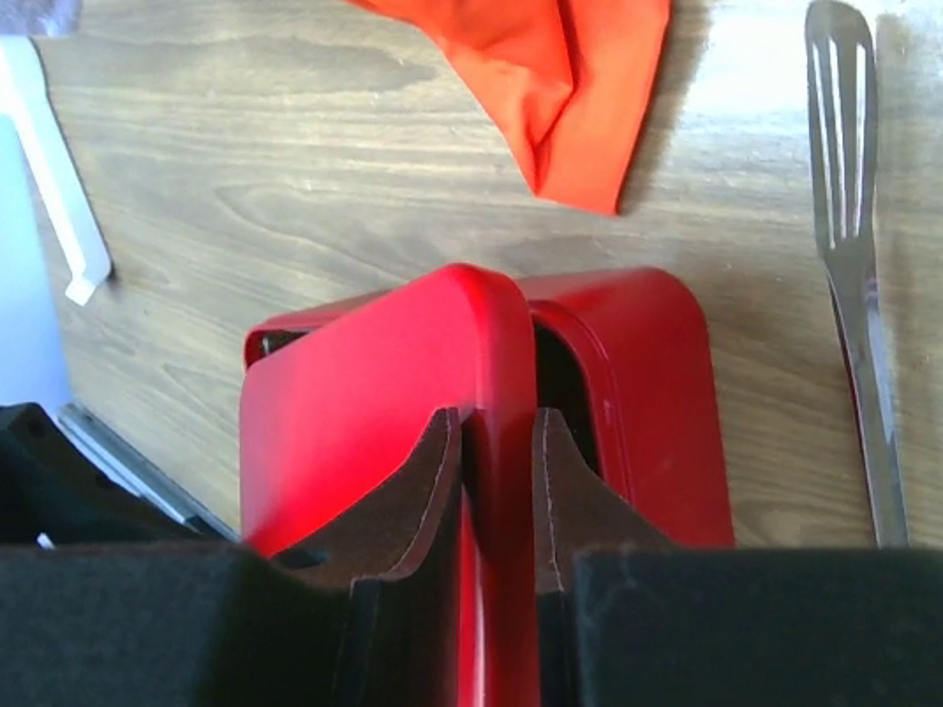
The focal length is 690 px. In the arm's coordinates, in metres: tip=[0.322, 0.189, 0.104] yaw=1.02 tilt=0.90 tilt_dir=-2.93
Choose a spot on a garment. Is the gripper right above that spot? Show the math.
Garment: at (540, 4)
Spot straight below the gripper: (585, 390)
Offset right in the picture ≈ -0.034 m
Offset up in the picture ≈ 0.095 m
Picture right, in the arm's axes = (cos(yaw), sin(yaw)) = (cos(1.02), sin(1.02)) = (0.523, 0.852)
Picture up, in the arm's axes = (-sin(yaw), cos(yaw)) = (-0.852, 0.523)
Move = offset right × picture right + offset up × picture up = -0.034 × (0.523, 0.852) + 0.095 × (-0.852, 0.523) = (-0.099, 0.021) m
Goal = tip + move = (0.322, 0.189) + (-0.099, 0.021) = (0.223, 0.210) m
Length of the move = √((-0.099)² + 0.021²) = 0.101 m
Lined up (within 0.02 m)? 0.101 ≥ 0.02, so no
